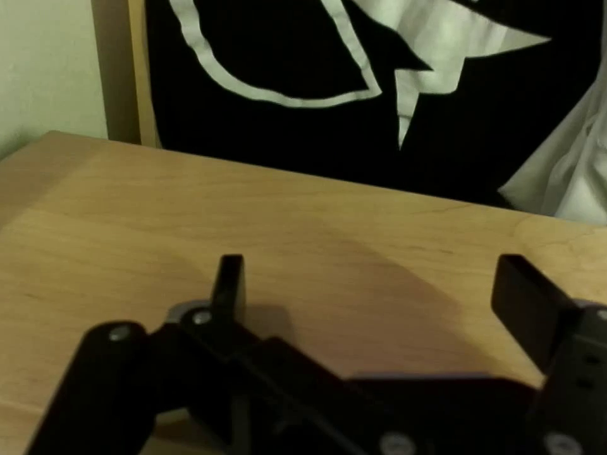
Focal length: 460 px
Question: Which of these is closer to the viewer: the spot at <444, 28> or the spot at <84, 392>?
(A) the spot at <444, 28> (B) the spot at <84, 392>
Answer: (B) the spot at <84, 392>

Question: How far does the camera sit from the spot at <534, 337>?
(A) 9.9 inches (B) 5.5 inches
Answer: (B) 5.5 inches

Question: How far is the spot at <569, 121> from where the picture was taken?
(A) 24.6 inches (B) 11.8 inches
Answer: (B) 11.8 inches

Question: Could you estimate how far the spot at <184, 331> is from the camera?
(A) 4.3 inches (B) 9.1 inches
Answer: (A) 4.3 inches

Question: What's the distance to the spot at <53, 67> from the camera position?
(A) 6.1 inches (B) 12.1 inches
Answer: (B) 12.1 inches

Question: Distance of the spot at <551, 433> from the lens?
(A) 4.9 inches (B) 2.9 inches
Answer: (B) 2.9 inches

